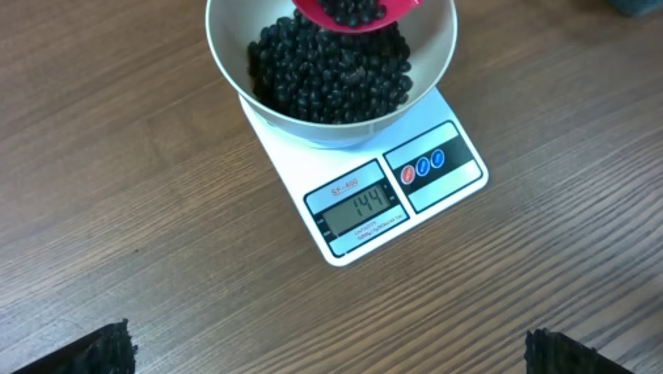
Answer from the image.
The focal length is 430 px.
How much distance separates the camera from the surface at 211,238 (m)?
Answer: about 0.339 metres
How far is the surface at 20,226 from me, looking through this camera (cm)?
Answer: about 33.8 centimetres
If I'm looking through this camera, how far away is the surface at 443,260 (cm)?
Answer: about 33.9 centimetres
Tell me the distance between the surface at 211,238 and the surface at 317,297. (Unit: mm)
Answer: about 96 millimetres
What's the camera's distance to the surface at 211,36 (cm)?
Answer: about 27.6 centimetres
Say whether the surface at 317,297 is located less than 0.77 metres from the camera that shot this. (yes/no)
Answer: yes
